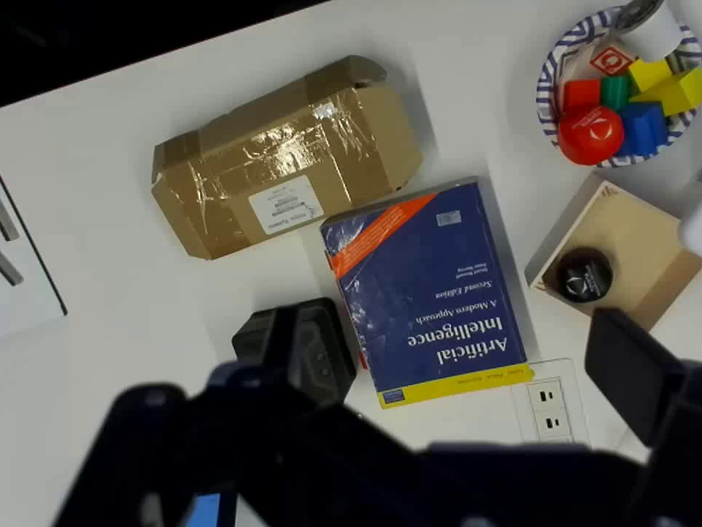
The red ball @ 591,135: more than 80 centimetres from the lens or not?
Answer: Nope
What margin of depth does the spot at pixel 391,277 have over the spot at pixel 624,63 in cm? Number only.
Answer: 9.3
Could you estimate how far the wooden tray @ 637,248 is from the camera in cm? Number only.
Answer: 59.4
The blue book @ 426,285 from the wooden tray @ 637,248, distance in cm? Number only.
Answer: 23.2
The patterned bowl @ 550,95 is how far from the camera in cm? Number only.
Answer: 54.0
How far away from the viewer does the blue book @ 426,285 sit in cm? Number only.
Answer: 61.1
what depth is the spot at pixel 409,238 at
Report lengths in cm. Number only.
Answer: 60.0
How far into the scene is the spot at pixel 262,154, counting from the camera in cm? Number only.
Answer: 57.8
